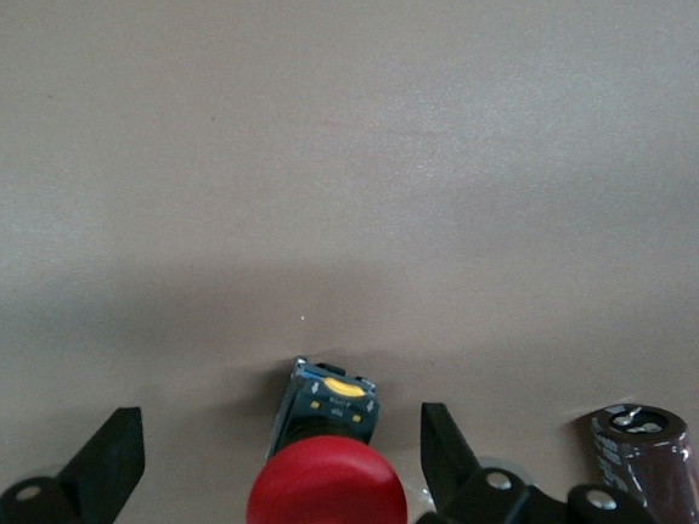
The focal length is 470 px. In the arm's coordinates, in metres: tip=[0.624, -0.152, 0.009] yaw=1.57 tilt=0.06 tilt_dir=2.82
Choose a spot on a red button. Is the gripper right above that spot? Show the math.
Red button: pixel (321, 486)
Going straight down, the gripper lands at: (284, 415)
Offset right in the picture ≈ 0.011 m
Offset up in the picture ≈ 0.001 m
Picture right, in the arm's axes = (cos(yaw), sin(yaw)) = (cos(1.57), sin(1.57)) = (0.001, 1.000)
Picture up, in the arm's axes = (-sin(yaw), cos(yaw)) = (-1.000, 0.001)
Move = offset right × picture right + offset up × picture up = 0.011 × (0.001, 1.000) + 0.001 × (-1.000, 0.001) = (-0.001, 0.011) m
New position = tip + move = (0.624, -0.152) + (-0.001, 0.011) = (0.623, -0.141) m
Length of the move = √((-0.001)² + 0.011²) = 0.011 m
Lined up (within 0.02 m)? 0.011 < 0.02, so yes
